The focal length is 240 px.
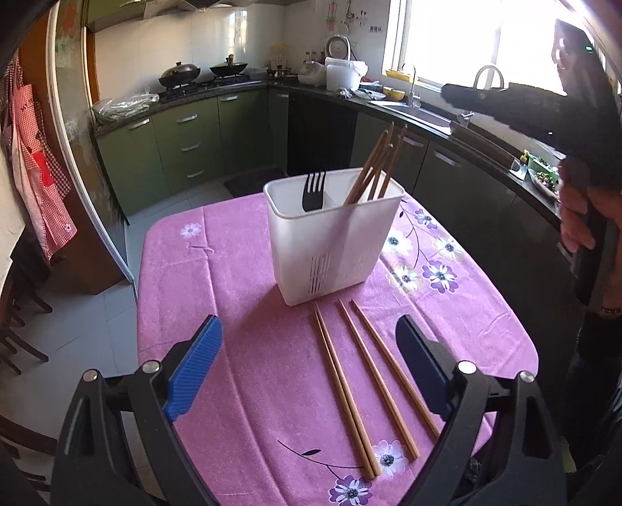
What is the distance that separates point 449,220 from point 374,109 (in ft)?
1.96

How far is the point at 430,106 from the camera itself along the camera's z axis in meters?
1.12

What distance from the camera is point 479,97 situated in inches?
4.54

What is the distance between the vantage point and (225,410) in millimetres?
217

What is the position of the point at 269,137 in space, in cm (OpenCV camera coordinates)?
(-31.5, -95.9, 176.3)

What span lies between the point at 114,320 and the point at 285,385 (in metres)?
1.27

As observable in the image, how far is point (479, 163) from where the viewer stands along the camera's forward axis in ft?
2.12

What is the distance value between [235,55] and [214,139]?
3.074 feet

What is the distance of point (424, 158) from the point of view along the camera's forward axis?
84.3 centimetres

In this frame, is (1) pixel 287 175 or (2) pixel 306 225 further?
(1) pixel 287 175

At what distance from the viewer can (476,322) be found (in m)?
0.30

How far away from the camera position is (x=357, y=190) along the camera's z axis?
0.21m

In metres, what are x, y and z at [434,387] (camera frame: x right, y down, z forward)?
(0.047, 0.049, 0.070)

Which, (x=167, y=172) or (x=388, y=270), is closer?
(x=388, y=270)

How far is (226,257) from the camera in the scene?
0.37 m

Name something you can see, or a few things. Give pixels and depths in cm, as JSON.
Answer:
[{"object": "white caddy", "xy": [335, 250], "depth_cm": 25.8}, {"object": "pink table", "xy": [241, 272], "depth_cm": 35.2}]

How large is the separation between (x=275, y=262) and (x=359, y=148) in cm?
103.2

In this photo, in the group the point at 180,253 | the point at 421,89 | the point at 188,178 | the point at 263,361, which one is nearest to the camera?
the point at 263,361
